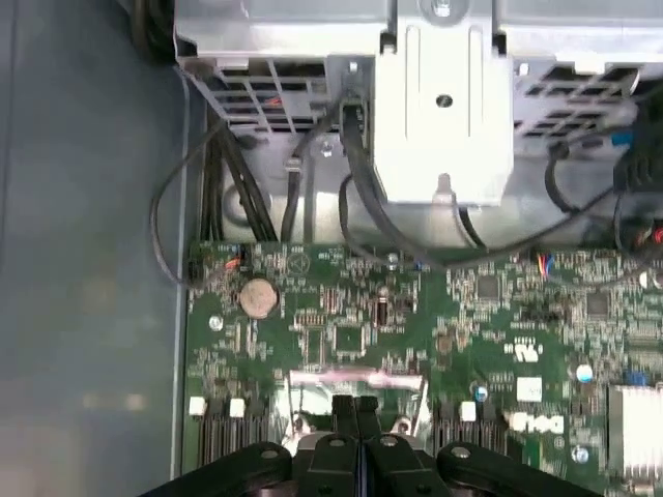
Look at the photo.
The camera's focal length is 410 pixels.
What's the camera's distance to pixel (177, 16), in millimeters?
roughly 148 mm
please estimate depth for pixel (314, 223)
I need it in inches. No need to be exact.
roughly 9 in
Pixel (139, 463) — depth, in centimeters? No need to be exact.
roughly 18 cm
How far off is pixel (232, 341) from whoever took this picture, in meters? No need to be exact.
roughly 0.22 m
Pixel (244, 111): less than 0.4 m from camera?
yes
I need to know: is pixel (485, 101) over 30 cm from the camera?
no
